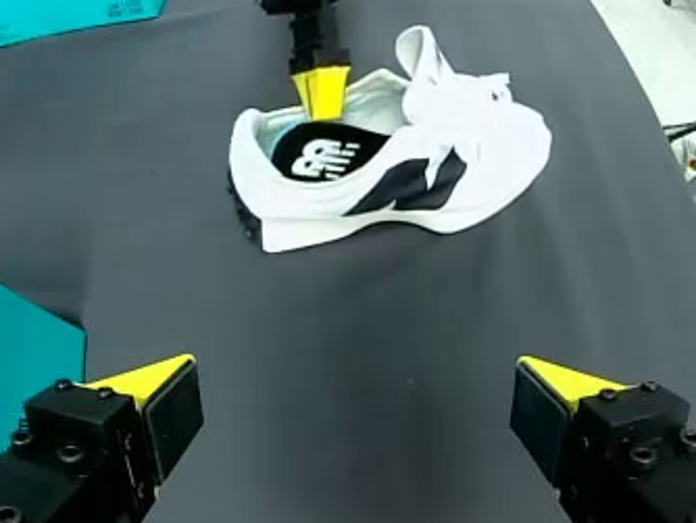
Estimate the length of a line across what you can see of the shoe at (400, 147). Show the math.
True span ≈ 25.7 cm
Opposite edges: (245, 226), (509, 93)
Span in the image = √((509 - 245)² + (226 - 93)²) = 296 px
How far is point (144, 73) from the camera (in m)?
0.451
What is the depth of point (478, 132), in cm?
35.0
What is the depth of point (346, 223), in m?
0.363
